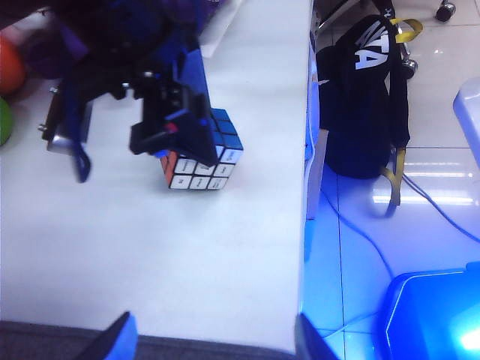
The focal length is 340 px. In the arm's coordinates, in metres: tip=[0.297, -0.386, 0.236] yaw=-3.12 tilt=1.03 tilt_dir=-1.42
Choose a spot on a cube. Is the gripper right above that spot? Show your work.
Cube: at (185, 172)
Spot straight below the gripper: (287, 353)
Offset right in the picture ≈ -0.081 m
Offset up in the picture ≈ 0.143 m
Picture right, in the arm's axes = (cos(yaw), sin(yaw)) = (cos(-3.12), sin(-3.12)) = (-1.000, -0.022)
Picture up, in the arm's axes = (-sin(yaw), cos(yaw)) = (0.022, -1.000)
Move = offset right × picture right + offset up × picture up = -0.081 × (-1.000, -0.022) + 0.143 × (0.022, -1.000) = (0.084, -0.141) m
New position = tip + move = (0.297, -0.386) + (0.084, -0.141) = (0.381, -0.527) m
Length of the move = √(0.084² + (-0.141)²) = 0.164 m
Lined up (within 0.02 m)? 0.164 ≥ 0.02, so no
